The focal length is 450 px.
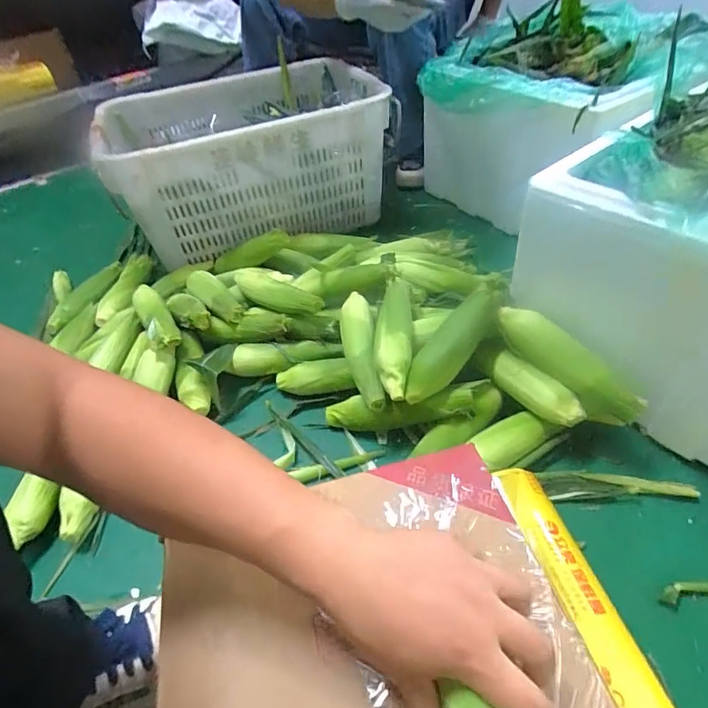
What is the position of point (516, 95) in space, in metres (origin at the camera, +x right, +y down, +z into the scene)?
(0.310, -0.494, 0.866)

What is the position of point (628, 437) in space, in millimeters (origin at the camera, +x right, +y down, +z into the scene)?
(386, 117, 640)

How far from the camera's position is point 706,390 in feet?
1.79

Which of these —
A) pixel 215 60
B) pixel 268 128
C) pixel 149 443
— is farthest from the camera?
pixel 215 60

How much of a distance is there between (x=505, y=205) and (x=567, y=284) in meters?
0.61

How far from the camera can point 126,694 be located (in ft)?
1.46

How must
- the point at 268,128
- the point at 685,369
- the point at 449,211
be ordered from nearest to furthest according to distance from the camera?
the point at 685,369
the point at 268,128
the point at 449,211

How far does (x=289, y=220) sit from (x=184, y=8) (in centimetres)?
131.7

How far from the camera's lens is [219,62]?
1582 millimetres

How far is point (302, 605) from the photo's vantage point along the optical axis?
35.4cm

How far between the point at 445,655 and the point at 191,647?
0.20 meters

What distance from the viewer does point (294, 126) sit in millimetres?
911

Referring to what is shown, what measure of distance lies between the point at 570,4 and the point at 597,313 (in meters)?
0.66

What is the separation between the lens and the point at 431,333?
0.67 metres

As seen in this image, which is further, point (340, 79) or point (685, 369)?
point (340, 79)

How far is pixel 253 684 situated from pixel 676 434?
23.07 inches

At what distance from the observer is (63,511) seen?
60.2 centimetres

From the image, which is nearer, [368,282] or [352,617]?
[352,617]

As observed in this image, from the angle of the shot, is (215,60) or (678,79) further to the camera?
(215,60)

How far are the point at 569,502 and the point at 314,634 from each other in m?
0.40

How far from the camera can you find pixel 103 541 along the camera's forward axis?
618 millimetres

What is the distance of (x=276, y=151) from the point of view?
0.95m

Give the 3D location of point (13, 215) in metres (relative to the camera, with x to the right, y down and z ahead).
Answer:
(-1.100, -0.449, 1.468)
